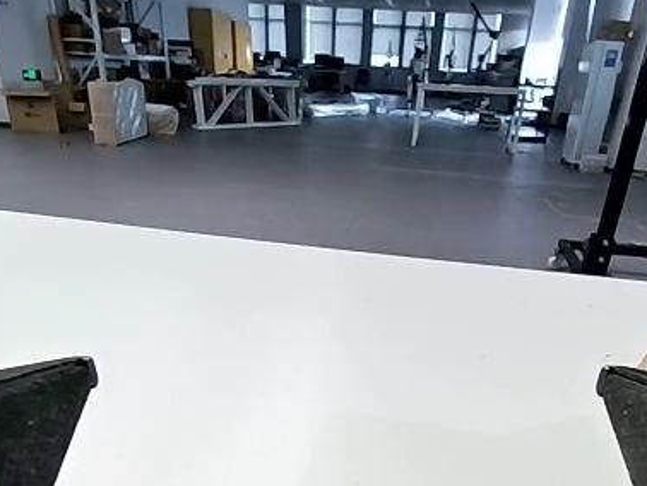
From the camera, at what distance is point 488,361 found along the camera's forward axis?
0.861 ft

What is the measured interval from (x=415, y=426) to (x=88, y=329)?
0.188 metres

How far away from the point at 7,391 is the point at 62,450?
0.75 inches

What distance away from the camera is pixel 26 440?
0.257 feet

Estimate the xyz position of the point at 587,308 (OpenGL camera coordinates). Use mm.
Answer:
(172, -42, -325)

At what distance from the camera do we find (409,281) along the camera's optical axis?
361 millimetres

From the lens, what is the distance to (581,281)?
366 mm

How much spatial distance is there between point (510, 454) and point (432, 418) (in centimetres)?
3.7

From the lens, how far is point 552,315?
0.314 meters

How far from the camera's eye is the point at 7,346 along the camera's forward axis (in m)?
0.273

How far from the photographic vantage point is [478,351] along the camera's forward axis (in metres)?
0.272

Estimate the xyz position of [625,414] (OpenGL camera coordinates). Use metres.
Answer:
(0.051, -0.029, -0.081)

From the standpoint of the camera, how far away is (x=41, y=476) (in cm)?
8.2

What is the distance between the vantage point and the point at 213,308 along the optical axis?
1.044 ft

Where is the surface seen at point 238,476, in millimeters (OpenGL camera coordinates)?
(-32, -86, -182)
